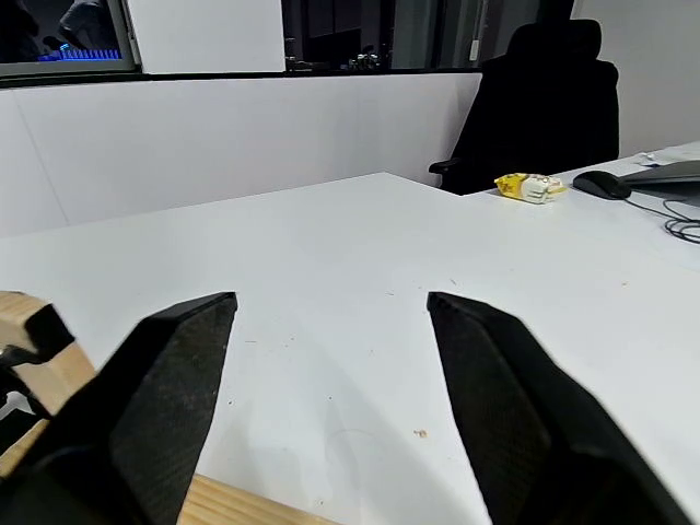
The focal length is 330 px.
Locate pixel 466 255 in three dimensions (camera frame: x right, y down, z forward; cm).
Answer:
(16.7, -3.6, 43.9)

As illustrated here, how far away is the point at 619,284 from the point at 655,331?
0.09m

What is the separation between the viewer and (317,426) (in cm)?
23.2

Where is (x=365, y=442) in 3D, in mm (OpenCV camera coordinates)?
(17, 106, 220)

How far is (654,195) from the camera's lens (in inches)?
24.96

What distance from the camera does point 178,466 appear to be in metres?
0.07

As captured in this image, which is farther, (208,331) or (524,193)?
(524,193)

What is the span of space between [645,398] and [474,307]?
263 millimetres

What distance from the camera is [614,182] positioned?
2.057ft

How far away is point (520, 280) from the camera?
0.38 m

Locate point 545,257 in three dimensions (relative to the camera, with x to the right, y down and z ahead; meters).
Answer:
(0.264, -0.032, 0.428)

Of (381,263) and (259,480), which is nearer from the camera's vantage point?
(259,480)

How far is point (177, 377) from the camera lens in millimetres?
69

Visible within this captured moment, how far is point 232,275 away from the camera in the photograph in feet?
1.35

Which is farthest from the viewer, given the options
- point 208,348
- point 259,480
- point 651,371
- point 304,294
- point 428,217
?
point 428,217

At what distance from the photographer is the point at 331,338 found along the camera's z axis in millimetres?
307

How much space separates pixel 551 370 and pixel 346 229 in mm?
474

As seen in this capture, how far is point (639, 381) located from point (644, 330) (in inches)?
2.97

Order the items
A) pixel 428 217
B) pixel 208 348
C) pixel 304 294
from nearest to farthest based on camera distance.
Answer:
pixel 208 348 → pixel 304 294 → pixel 428 217

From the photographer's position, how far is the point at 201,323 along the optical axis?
0.262 ft

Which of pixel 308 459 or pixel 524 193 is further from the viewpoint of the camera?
pixel 524 193

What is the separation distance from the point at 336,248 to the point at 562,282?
27.7 centimetres

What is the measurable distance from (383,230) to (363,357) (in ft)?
0.91
